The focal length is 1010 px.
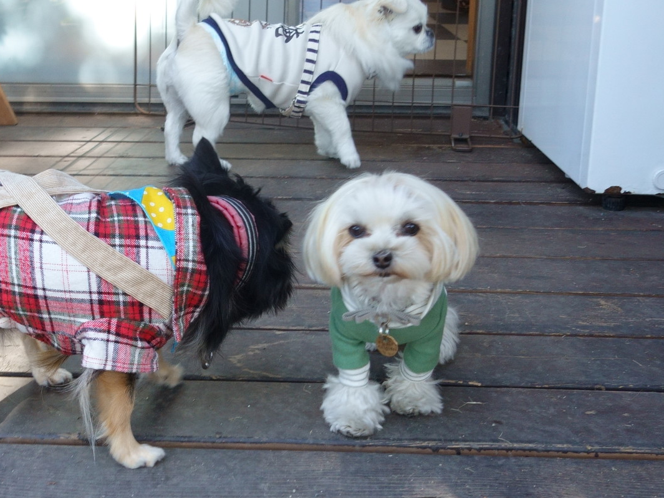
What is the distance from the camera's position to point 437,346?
1.60 m

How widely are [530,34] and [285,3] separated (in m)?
0.99

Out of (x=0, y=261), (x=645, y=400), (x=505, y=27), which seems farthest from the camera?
(x=505, y=27)

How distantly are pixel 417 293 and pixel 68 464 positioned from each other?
1.89 feet

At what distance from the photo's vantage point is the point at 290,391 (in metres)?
1.67

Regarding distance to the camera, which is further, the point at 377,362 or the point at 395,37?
the point at 395,37

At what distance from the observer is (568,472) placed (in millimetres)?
1475

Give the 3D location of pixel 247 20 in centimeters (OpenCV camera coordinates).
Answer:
(-31, -83, 358)

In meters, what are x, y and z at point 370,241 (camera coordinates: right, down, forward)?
(0.05, -0.01, 1.48)

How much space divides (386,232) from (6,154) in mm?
1848

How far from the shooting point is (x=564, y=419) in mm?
1611

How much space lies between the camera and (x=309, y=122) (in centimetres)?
380

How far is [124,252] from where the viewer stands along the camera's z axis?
1373 mm

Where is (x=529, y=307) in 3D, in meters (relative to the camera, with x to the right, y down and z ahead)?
(0.38, 0.11, 2.04)

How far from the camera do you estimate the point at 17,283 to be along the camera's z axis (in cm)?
137

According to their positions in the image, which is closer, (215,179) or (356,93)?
(215,179)

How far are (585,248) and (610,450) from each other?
942mm

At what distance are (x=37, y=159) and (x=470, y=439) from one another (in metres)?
1.85

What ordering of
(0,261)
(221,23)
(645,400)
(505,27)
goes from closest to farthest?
(0,261) → (645,400) → (221,23) → (505,27)

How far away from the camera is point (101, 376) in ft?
4.57

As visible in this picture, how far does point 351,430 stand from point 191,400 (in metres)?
0.27

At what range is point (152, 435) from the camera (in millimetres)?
1517

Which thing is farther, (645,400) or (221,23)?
(221,23)
